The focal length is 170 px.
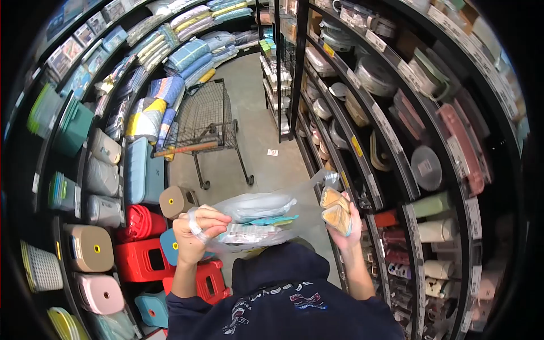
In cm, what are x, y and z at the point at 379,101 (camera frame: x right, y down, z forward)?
(41.1, -28.2, 51.1)

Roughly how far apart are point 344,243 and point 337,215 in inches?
4.40

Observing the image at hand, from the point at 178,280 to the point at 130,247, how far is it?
3.491 ft

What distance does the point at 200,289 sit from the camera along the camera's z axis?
0.971m

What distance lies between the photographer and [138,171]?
1.256 metres

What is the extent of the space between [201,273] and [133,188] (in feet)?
3.100

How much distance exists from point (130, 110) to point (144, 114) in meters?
0.180

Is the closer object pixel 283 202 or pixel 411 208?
pixel 411 208

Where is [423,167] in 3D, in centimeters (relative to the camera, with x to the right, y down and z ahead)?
(42.6, -2.6, 34.1)

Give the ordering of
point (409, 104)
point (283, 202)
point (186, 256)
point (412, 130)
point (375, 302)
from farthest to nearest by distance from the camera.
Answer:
point (283, 202), point (412, 130), point (409, 104), point (375, 302), point (186, 256)

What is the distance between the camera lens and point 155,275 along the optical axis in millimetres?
927

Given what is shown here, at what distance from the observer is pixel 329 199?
1.195ft

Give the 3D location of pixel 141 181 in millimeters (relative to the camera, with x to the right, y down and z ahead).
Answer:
(-1121, 43, 1225)

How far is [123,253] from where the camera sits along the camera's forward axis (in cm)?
85.3

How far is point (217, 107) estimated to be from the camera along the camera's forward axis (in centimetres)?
159.9

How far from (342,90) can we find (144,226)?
1688 millimetres

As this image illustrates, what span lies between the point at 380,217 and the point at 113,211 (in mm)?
1692

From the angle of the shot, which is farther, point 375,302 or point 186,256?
point 375,302

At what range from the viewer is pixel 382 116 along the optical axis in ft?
1.520

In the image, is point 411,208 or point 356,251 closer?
point 356,251

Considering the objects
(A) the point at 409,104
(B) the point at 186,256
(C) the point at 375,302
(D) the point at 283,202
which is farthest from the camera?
(D) the point at 283,202

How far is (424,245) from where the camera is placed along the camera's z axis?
36.8 centimetres

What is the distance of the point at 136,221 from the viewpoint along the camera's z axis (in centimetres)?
107.7
